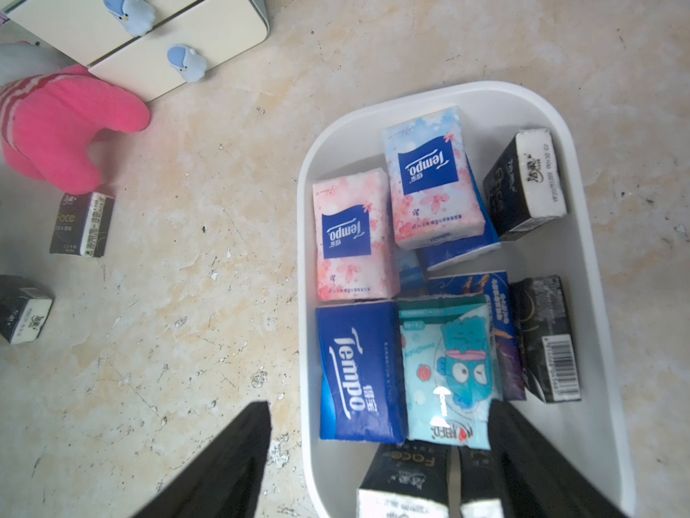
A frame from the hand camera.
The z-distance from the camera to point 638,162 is 18.6cm.
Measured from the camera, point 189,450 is 27.2cm away.
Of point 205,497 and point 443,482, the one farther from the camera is point 443,482.
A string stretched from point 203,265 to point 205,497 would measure 25.2cm.
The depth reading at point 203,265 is 29.1cm.
